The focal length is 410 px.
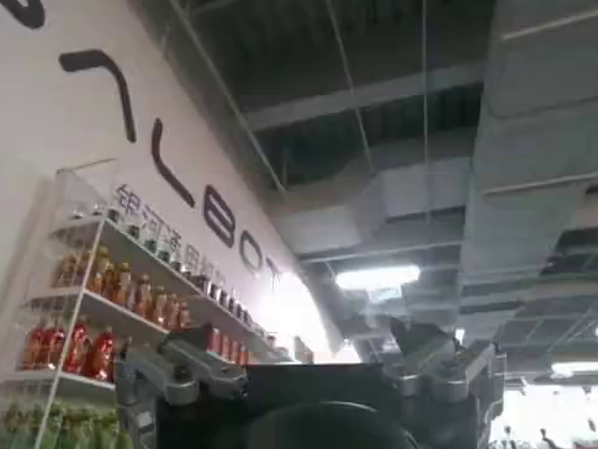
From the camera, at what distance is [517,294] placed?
6.199 m

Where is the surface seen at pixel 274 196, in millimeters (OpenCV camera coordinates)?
(-305, -331, 4945)

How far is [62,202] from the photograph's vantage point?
1.799m

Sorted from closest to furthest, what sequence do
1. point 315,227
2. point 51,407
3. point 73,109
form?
point 51,407
point 73,109
point 315,227

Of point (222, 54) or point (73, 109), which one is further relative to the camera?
point (222, 54)

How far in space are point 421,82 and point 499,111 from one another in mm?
715

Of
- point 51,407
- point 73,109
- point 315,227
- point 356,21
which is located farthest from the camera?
point 315,227

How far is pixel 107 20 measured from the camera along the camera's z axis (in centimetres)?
249.2

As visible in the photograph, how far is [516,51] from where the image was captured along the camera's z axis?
2658 mm

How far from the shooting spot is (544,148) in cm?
346.2

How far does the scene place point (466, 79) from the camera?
137.13 inches

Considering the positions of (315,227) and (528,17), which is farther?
(315,227)

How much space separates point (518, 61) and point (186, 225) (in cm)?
253.6

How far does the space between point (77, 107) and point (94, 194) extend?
0.514m

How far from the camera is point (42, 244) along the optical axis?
5.565ft

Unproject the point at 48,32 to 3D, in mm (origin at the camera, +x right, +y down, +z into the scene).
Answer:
(-1271, -971, 2022)

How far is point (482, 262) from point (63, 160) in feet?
16.435

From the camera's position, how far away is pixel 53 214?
1.758m

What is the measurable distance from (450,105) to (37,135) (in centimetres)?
374.5

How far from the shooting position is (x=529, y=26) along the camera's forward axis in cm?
254.3

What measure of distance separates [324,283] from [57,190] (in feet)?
17.204

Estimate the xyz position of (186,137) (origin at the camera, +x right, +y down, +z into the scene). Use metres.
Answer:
(-0.903, -0.694, 3.251)

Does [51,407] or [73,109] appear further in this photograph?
[73,109]
